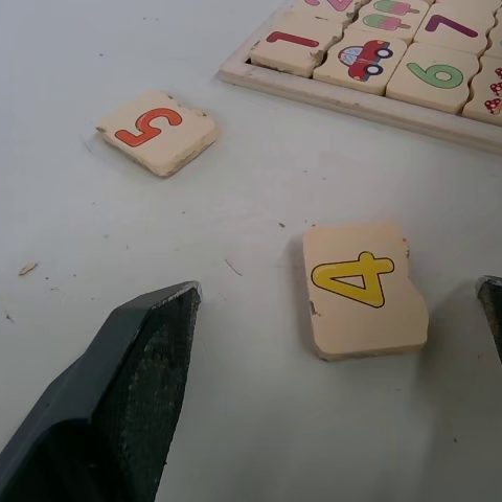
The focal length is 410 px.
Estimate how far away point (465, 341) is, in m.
0.097
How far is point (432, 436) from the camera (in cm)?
8.5
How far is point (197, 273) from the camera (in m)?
0.109
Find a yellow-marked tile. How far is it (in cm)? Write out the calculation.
Position in the image: (433, 75)
Endpoints: (397, 67), (469, 85)
Apparent size = sqrt((469 - 397)**2 + (85 - 67)**2) = 74 px
True size ~ 2.7 cm
Distance from the camera = focal length * true size / apparent size = 410 * 2.7 / 74 = 15.0 cm
